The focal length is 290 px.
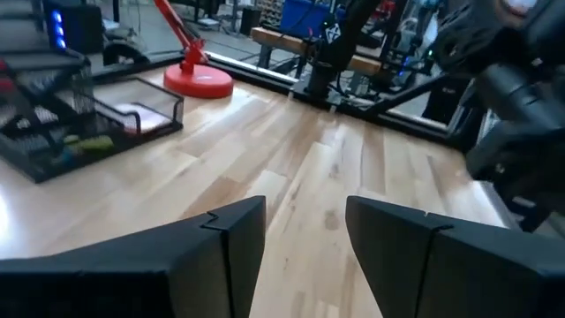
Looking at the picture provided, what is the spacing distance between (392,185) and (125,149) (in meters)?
0.393

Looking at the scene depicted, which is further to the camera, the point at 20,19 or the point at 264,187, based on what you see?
the point at 20,19

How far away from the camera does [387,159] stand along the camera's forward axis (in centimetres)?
53.7

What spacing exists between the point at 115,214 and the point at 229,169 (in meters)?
0.151

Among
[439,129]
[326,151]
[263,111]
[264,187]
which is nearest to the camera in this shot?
[264,187]

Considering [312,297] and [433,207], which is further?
[433,207]

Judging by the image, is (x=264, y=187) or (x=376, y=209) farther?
(x=264, y=187)

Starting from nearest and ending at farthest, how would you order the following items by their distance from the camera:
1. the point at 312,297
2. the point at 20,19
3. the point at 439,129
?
the point at 312,297
the point at 439,129
the point at 20,19

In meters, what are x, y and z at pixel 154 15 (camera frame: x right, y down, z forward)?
(-2.336, -2.619, 5.080)

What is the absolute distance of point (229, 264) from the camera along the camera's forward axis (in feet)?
0.214

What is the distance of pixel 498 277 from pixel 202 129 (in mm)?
464

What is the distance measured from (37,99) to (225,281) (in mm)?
373

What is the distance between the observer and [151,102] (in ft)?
1.522

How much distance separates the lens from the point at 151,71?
2.131 ft

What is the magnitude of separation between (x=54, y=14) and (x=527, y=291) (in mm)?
3944

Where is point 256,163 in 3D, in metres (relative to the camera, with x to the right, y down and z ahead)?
(-0.041, 0.003, 0.419)

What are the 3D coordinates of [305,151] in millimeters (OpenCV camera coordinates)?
(35, -17, 486)

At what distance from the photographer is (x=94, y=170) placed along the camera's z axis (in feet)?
1.081

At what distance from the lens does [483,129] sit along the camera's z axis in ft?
1.975

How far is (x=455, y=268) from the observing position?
0.057 metres

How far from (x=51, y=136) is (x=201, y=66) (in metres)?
0.409

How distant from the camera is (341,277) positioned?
0.919 ft

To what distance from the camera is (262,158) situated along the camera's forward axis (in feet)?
1.427
